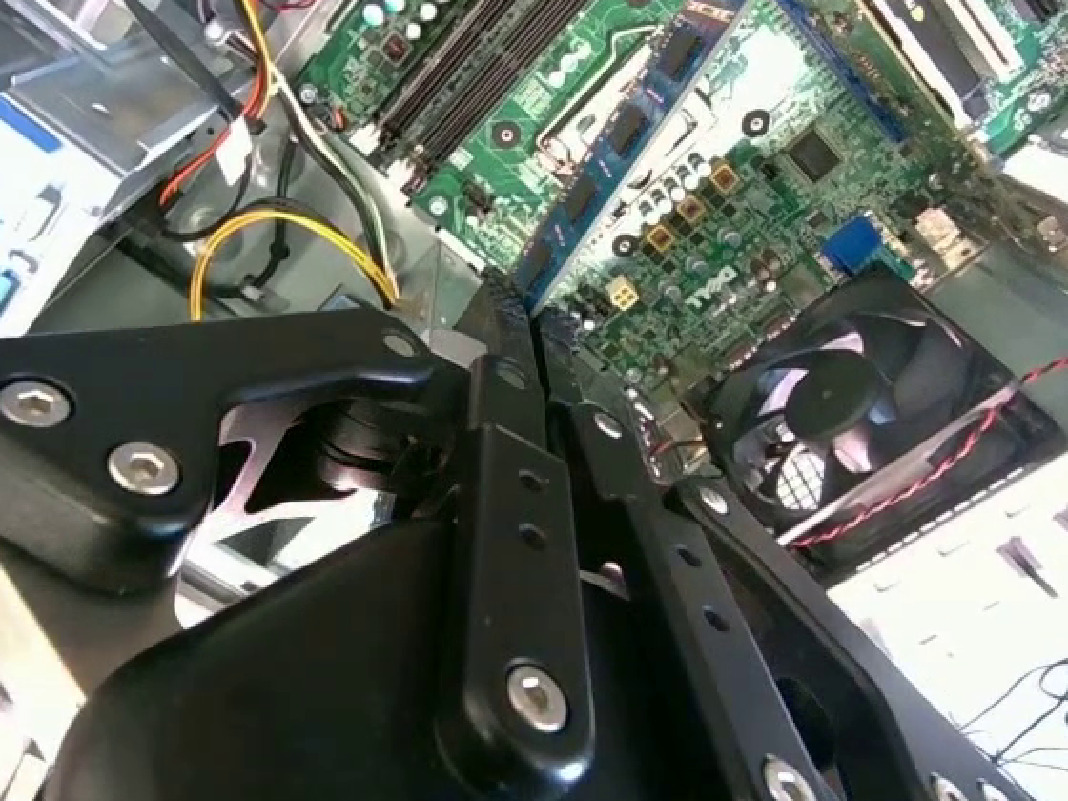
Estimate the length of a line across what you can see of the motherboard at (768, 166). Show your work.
Physical size ≈ 22.9 cm
Endpoints: (376, 166), (994, 166)
Size in pixels = 994 − 376 = 618 px
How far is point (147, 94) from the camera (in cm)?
22.5
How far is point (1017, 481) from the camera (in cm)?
22.1
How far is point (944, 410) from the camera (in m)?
0.23
